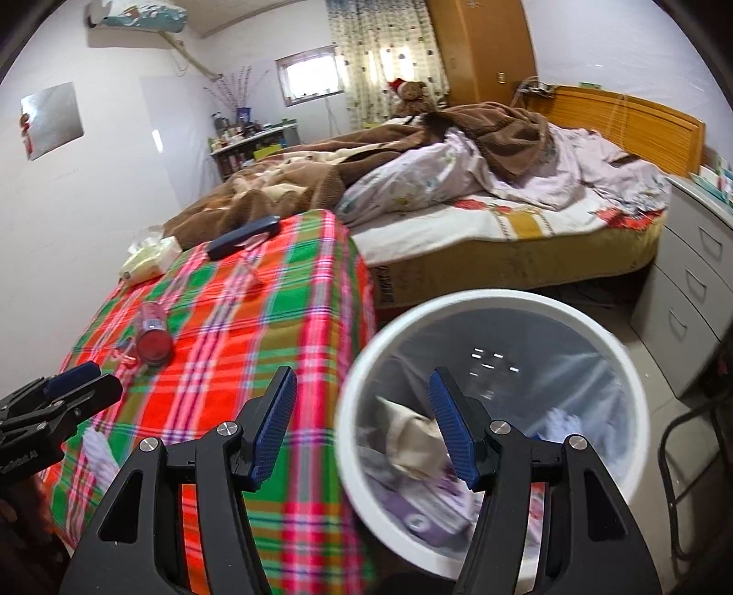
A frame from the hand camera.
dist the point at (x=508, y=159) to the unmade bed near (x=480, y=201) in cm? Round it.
22

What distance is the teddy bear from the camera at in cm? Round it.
199

